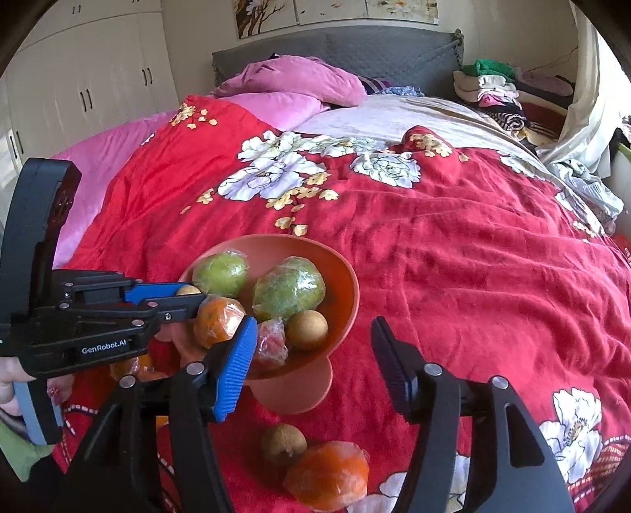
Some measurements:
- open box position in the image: open box not found
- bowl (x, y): (x=351, y=276)
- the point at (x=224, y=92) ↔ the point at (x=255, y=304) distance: 97.7cm
